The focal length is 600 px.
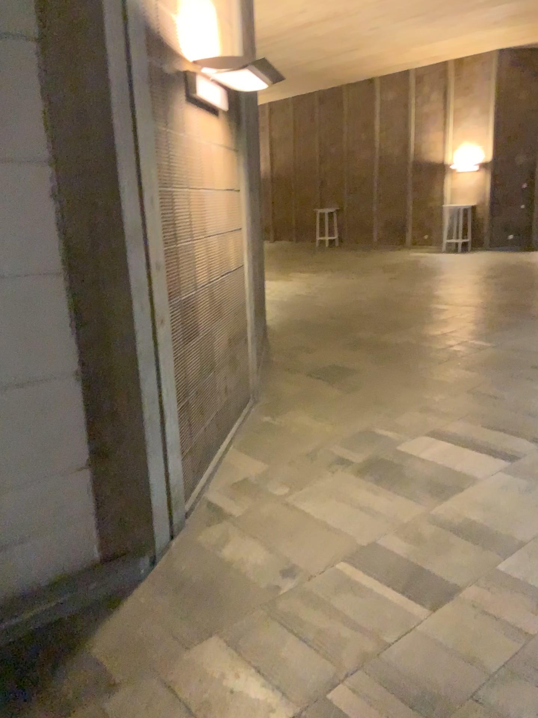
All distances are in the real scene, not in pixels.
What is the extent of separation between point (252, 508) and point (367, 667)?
1158mm

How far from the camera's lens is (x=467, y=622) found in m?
2.13

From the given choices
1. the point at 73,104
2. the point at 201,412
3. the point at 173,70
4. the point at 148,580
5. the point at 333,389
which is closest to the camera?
the point at 73,104

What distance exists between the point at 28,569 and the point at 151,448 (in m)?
0.67

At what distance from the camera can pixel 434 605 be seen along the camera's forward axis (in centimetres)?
222

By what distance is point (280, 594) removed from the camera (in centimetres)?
232

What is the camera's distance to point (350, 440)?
380cm

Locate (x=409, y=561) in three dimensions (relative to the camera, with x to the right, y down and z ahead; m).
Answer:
(0.59, 0.88, 2.50)

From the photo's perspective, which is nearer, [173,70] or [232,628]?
[232,628]

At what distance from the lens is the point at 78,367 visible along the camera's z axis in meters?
2.36

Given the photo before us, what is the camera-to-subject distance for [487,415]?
13.6ft

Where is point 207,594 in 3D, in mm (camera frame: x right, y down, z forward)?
(-237, 953, 2334)

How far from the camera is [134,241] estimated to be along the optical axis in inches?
91.2

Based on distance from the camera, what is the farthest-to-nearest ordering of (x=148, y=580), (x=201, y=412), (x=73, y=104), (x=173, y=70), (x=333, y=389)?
(x=333, y=389)
(x=201, y=412)
(x=173, y=70)
(x=148, y=580)
(x=73, y=104)

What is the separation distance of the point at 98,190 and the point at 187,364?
1064 millimetres

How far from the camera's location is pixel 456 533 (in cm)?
270

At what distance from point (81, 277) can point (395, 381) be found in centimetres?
321

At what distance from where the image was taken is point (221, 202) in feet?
11.9

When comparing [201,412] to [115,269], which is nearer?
[115,269]

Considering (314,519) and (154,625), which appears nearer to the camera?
(154,625)

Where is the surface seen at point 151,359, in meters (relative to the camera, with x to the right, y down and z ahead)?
(-0.48, 0.03, 2.47)

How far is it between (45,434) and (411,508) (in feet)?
5.76

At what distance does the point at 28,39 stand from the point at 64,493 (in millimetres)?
1691
